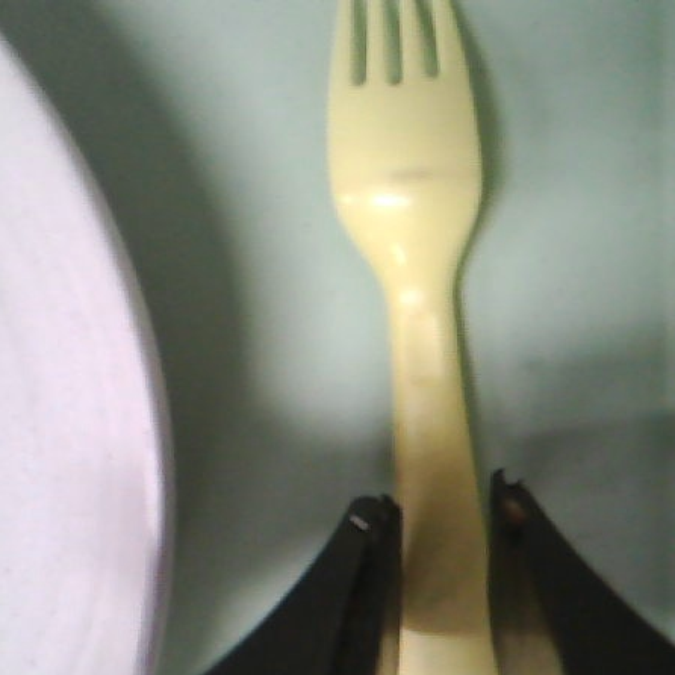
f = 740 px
(1) Work out how much the end effector should move sideways and vertically to point at the plate at (58, 442). Round it.
Solution: 7 centimeters to the left; 0 centimeters up
(2) Work out how much the end effector should move sideways and vertically to point at the fork. Round it.
Solution: 1 centimeter to the left; 6 centimeters up
(3) How far to go forward till I'm level with the plate at (58, 442)? Round it.
Solution: ~3 centimeters
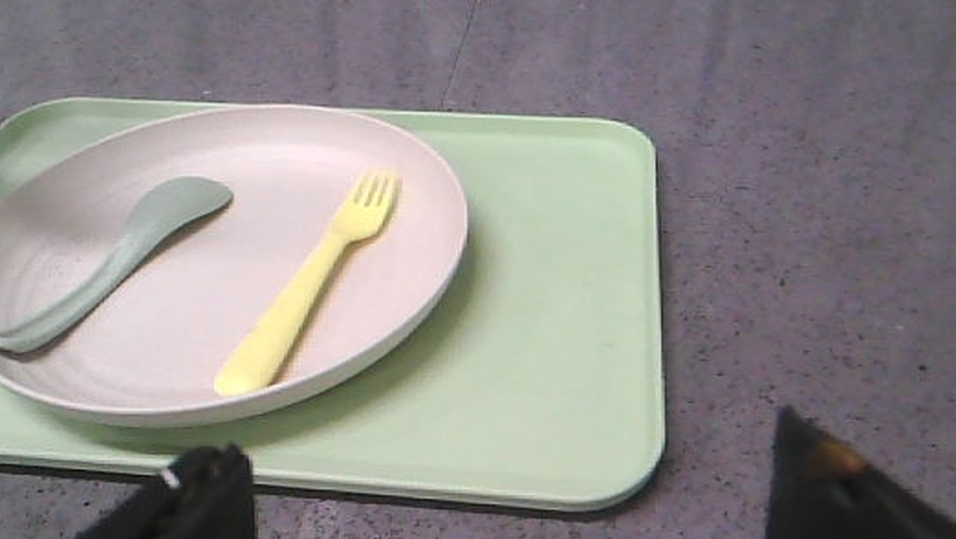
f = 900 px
(4) How far to go forward till I'm level with the fork? Round it.
Solution: ~23 centimeters
